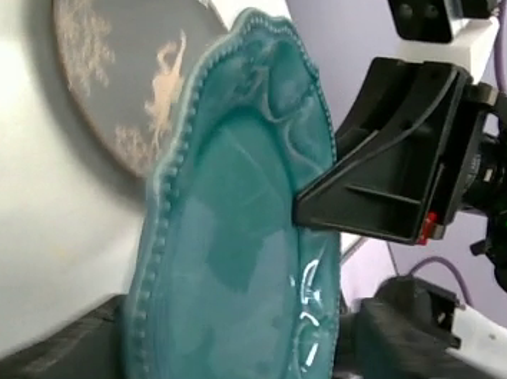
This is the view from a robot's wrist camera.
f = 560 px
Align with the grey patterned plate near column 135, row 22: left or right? left
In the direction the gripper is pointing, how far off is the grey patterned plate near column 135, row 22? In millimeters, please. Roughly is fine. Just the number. 332
